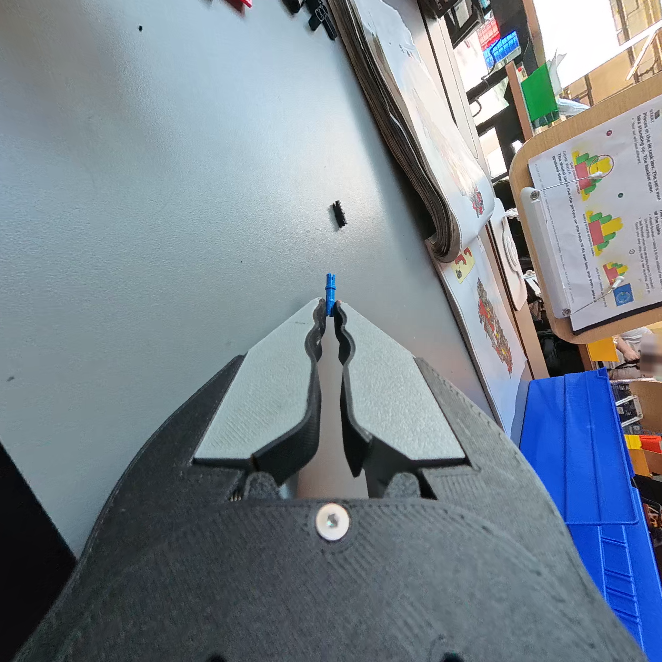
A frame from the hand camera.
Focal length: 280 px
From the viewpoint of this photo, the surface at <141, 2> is 0.118 m away.
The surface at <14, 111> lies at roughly 0.084 m from the camera.
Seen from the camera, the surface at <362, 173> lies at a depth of 0.221 m.
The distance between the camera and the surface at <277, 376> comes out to 0.087 m.
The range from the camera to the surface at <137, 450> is 0.090 m.
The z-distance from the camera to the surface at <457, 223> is 0.259 m.
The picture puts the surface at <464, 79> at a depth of 3.254 m.
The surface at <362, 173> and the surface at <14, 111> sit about 0.192 m from each other.
